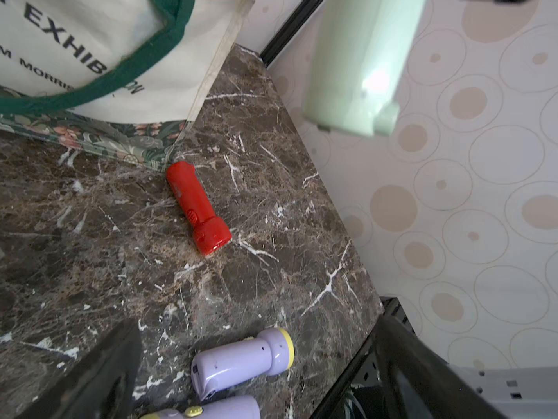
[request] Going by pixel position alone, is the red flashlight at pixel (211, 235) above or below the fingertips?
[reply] In the image, the red flashlight at pixel (211, 235) is above the fingertips.
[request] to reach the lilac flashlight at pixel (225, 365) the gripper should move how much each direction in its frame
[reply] 32 mm left, 190 mm down and 100 mm forward from the fingertips.
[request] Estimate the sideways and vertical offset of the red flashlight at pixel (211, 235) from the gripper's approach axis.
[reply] The in-plane displacement from the gripper axis to the red flashlight at pixel (211, 235) amounts to 55 mm left and 113 mm down.
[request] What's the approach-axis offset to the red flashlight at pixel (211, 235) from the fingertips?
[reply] Estimated 203 mm.
